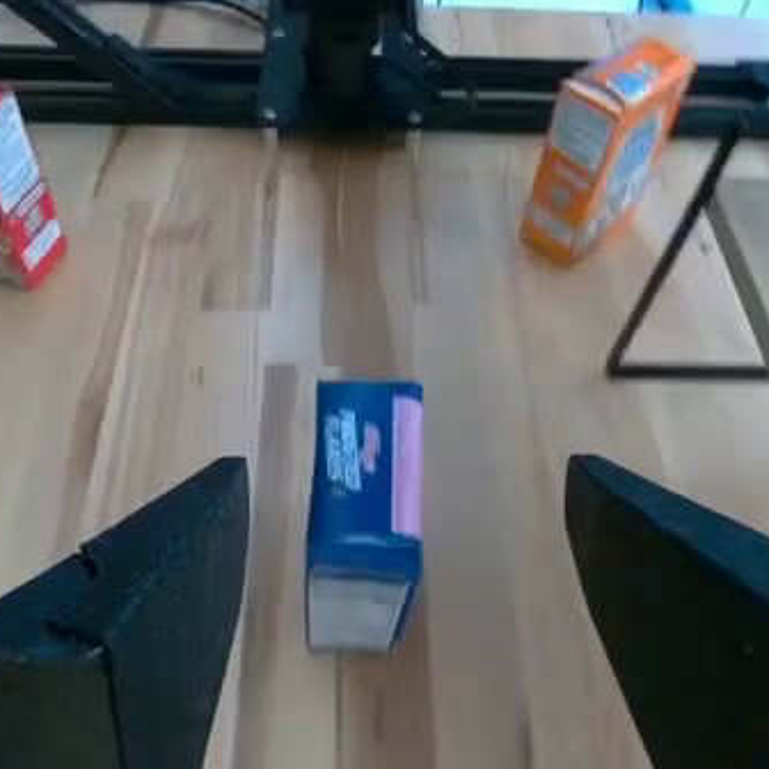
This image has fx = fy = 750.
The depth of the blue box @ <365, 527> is 25.0 cm.
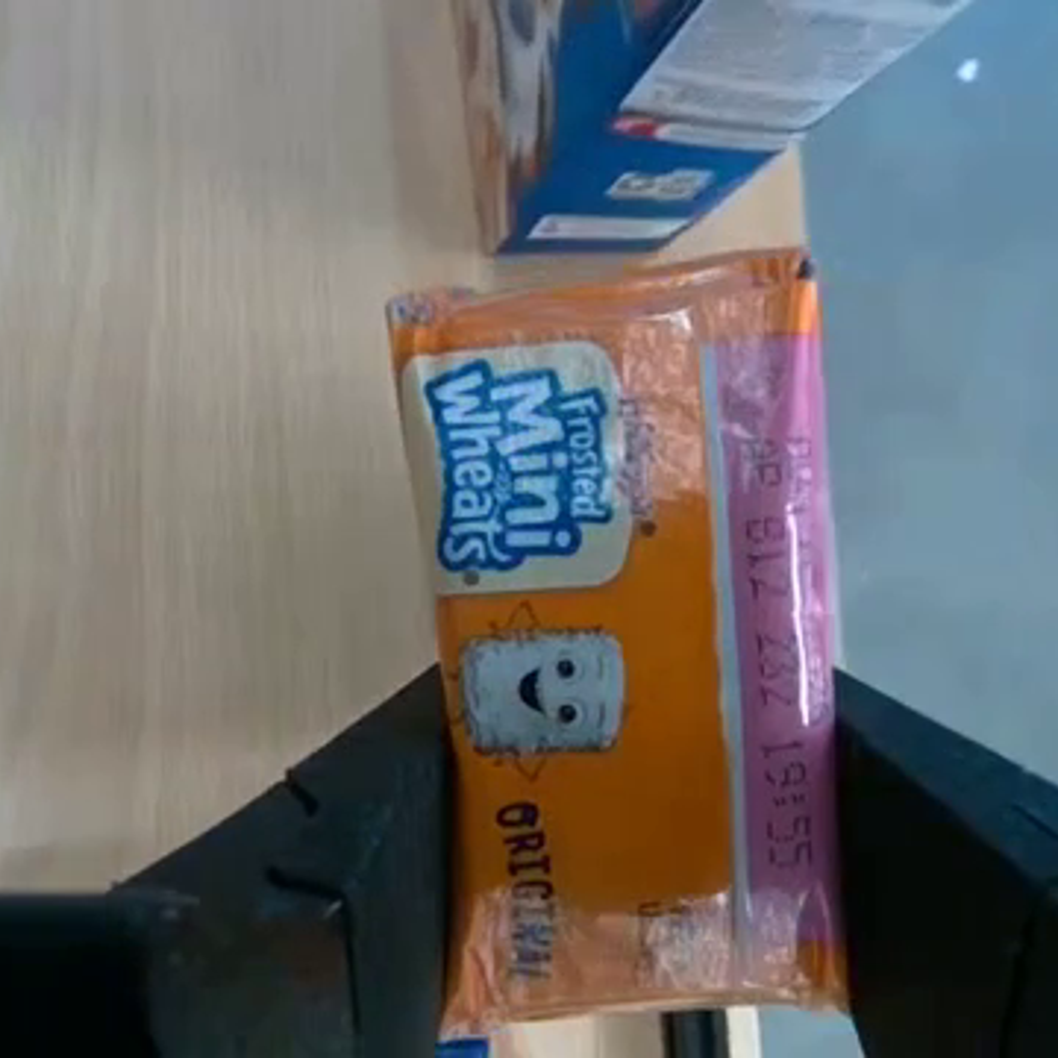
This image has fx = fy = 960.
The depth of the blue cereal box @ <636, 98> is 14.6 cm.
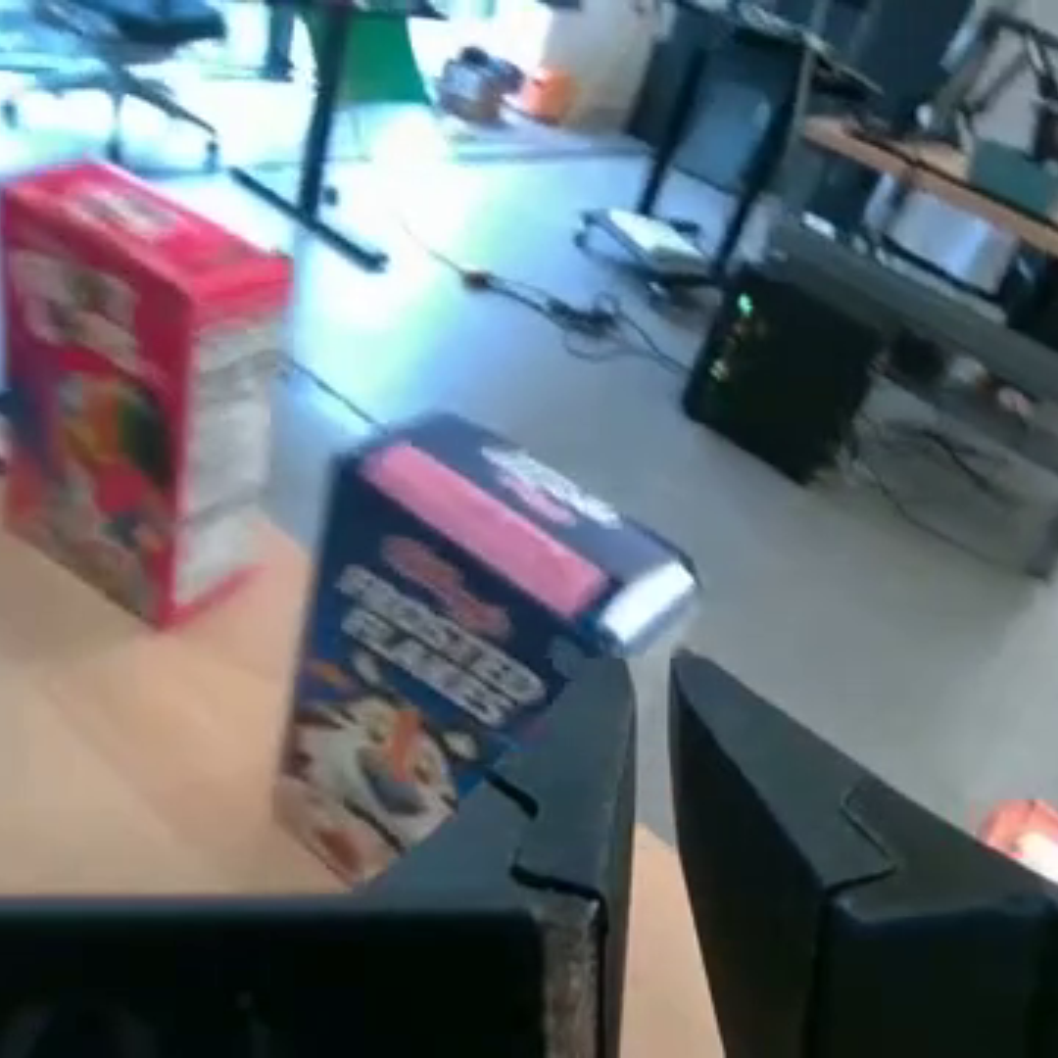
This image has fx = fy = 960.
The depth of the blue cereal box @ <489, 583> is 18.4 cm.
